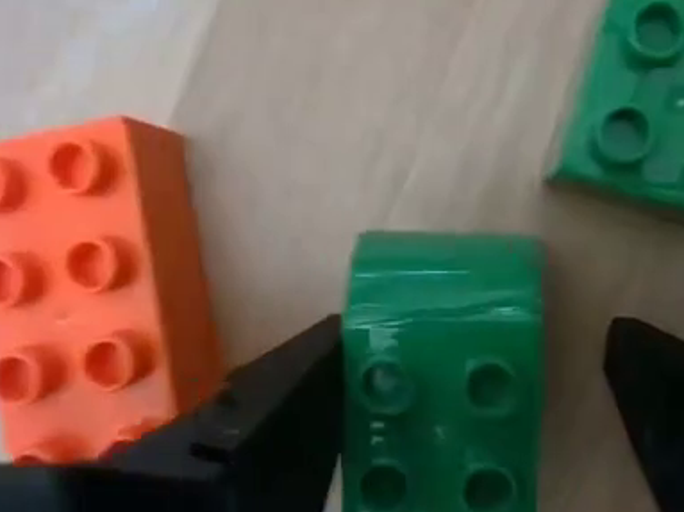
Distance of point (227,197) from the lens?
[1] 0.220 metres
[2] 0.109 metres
2
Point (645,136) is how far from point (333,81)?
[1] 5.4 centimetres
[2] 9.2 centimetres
1
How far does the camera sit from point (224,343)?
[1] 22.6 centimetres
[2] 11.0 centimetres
2
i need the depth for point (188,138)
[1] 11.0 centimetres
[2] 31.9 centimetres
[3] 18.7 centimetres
1
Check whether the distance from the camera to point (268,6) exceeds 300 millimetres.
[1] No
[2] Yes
1
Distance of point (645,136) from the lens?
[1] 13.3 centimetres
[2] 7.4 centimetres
2
